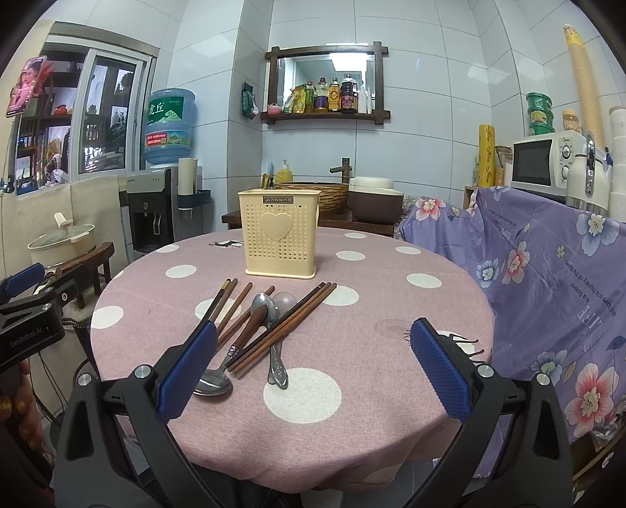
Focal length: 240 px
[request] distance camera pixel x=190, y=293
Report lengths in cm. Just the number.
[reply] 36.3
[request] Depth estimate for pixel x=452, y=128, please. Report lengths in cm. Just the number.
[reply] 112.5
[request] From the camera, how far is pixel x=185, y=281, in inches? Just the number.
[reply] 15.9
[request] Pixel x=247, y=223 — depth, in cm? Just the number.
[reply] 41.5
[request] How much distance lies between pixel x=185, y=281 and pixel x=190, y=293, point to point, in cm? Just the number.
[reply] 5.6
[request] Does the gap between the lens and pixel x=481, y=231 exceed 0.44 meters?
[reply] yep
